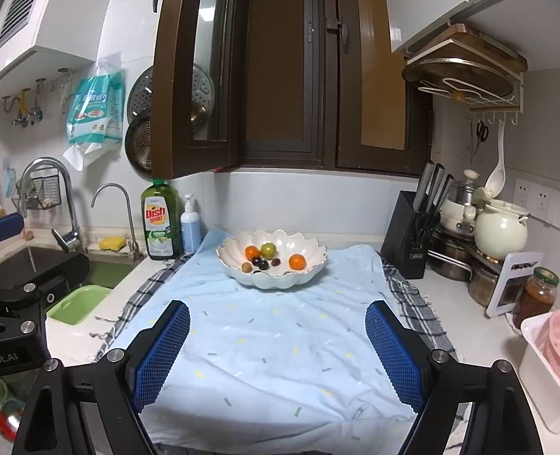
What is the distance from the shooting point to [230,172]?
2.442 feet

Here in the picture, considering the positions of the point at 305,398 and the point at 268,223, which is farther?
the point at 268,223

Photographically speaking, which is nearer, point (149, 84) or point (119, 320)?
point (119, 320)

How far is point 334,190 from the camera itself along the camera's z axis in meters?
0.756

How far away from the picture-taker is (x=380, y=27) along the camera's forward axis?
0.649 meters

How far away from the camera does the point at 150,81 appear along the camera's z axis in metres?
0.633

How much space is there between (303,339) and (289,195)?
17.73 inches

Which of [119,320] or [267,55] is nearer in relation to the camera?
[119,320]

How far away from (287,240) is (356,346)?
41.6 centimetres

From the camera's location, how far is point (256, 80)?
786 mm

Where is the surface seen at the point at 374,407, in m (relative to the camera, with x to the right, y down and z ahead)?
(0.129, 0.243, 0.265)

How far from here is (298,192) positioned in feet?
2.494

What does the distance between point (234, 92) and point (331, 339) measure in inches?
27.24

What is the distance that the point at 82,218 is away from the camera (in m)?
0.787

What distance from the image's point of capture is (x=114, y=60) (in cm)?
58.5

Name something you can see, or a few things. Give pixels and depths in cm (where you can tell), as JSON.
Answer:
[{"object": "white bowl", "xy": [272, 277]}, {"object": "table", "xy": [448, 289], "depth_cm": 57.5}, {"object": "fruits", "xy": [268, 249], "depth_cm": 71.2}]

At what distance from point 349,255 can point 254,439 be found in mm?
593

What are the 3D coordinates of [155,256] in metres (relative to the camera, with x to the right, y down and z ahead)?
(-0.375, 0.087, 0.702)
